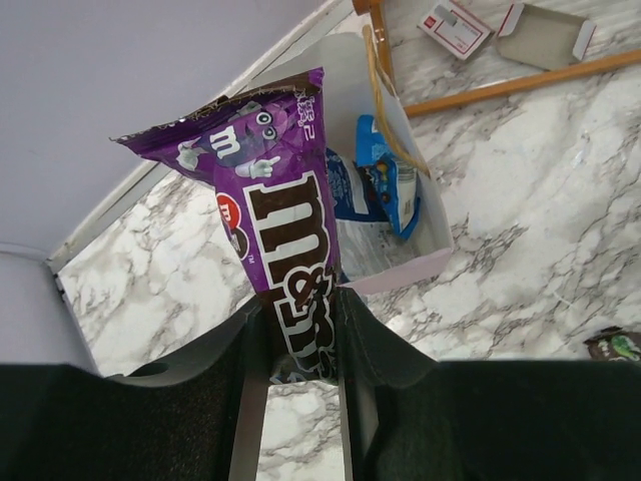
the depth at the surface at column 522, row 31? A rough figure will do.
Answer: 16 in
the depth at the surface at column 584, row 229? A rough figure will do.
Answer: 15 in
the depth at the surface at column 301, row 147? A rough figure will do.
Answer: 4 in
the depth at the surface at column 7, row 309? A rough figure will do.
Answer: 21 in
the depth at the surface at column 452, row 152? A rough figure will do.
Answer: 17 in
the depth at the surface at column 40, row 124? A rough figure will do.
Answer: 17 in
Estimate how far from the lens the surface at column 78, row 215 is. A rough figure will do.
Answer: 23 in
